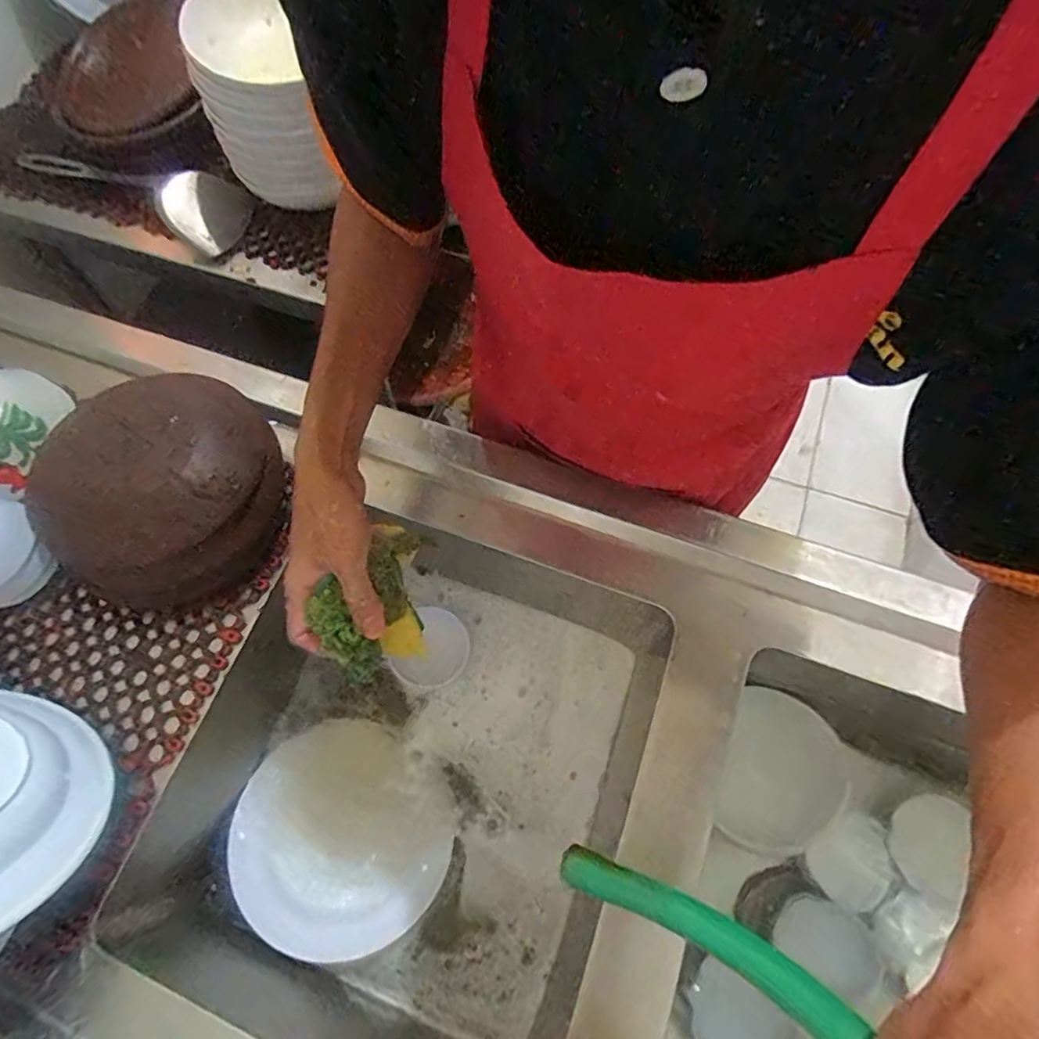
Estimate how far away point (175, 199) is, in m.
0.659
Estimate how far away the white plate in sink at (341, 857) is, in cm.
62.9
